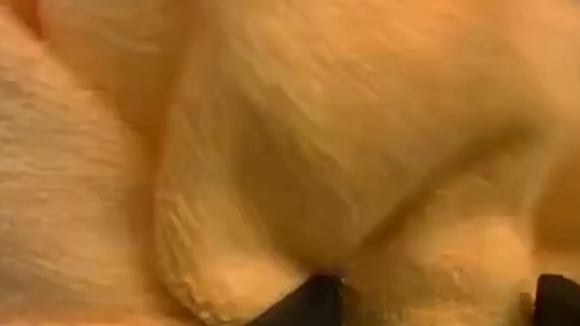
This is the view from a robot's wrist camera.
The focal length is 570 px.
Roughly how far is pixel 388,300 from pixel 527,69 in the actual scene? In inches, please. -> About 1.9 inches apart.
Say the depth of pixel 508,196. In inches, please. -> Looks like 4.0 inches.
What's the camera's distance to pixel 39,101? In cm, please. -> It's 9.4 centimeters away.
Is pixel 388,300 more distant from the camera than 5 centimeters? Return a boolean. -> true
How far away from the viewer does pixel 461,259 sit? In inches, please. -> I'd estimate 3.9 inches.
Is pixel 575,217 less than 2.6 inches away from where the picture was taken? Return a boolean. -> false
